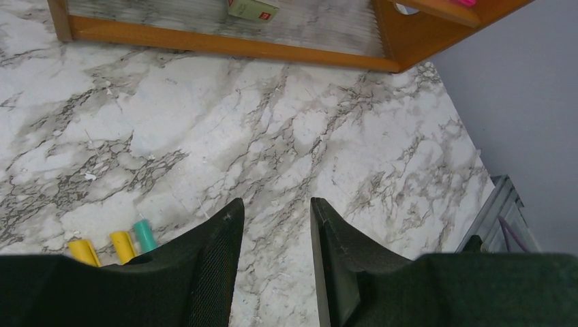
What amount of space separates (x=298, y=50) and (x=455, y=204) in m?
0.417

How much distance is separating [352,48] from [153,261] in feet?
1.607

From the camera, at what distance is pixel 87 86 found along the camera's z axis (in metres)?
0.281

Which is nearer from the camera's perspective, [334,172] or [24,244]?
[24,244]

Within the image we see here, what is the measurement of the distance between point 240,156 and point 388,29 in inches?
14.83

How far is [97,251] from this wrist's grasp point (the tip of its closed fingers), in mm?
206

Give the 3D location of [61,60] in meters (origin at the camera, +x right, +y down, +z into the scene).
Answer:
(-0.216, -0.100, 0.273)

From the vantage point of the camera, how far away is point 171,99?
321 mm

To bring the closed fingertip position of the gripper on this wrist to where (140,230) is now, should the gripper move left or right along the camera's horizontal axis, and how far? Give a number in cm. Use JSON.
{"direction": "left", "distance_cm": 13.3}

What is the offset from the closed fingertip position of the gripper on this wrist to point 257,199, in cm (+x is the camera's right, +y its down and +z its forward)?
(-3.4, 2.0, 20.2)

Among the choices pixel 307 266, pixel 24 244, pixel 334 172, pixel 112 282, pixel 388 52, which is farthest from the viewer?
pixel 388 52

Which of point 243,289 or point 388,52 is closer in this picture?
point 243,289

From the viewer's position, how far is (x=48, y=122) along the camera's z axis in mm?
259

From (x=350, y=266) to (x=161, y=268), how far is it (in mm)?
40

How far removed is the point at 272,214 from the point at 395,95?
0.333 m

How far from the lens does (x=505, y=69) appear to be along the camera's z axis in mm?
582

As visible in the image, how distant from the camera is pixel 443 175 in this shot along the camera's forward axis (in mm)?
563

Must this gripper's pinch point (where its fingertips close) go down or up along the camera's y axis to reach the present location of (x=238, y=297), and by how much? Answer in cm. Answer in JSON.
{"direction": "down", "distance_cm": 12.2}

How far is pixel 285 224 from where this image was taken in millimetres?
363

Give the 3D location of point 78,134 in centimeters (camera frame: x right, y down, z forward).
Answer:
(-19.7, -3.0, 26.9)

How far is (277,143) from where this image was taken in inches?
15.00

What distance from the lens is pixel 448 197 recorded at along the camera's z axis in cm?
55.7

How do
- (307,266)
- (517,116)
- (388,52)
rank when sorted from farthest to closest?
(517,116)
(388,52)
(307,266)

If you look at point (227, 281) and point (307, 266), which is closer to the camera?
point (227, 281)

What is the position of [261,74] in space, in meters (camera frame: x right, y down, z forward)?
(-0.040, -0.122, 0.389)

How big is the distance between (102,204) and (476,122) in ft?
2.397

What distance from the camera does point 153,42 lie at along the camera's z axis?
303 millimetres
